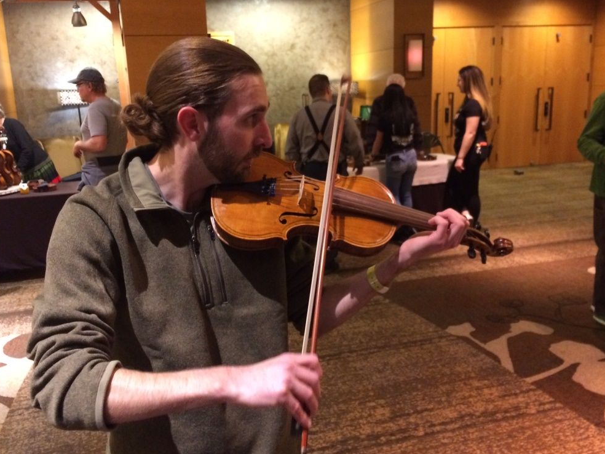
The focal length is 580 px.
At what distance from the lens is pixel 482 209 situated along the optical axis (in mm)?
6472

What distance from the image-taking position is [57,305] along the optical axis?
78 cm

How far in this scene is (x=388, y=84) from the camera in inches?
199

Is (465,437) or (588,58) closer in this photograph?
(465,437)

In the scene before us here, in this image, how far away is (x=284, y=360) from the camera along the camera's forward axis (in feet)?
2.35

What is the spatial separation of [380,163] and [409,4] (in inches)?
119

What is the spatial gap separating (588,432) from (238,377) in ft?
6.89

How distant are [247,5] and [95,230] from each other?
304 inches

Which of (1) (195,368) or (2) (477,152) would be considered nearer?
(1) (195,368)

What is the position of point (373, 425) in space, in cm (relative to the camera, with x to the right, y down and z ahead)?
(29, 82, 238)

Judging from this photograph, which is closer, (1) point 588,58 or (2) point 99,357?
(2) point 99,357

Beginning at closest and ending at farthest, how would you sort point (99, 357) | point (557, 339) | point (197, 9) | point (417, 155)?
1. point (99, 357)
2. point (557, 339)
3. point (197, 9)
4. point (417, 155)

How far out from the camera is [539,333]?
3.18 meters

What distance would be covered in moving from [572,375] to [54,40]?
7054mm

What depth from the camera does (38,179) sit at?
14.7 feet

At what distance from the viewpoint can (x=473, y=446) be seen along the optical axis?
2.24 meters

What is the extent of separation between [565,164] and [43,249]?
8.30 m

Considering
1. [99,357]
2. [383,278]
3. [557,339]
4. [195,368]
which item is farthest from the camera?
[557,339]

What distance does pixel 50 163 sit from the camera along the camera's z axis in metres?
4.87

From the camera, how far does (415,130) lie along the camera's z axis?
16.3 feet

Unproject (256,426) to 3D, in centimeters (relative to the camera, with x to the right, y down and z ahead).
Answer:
(-8, 35, 100)

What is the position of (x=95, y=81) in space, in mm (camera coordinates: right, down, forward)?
(-1447, -1017, 4021)

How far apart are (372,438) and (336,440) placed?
0.47 feet
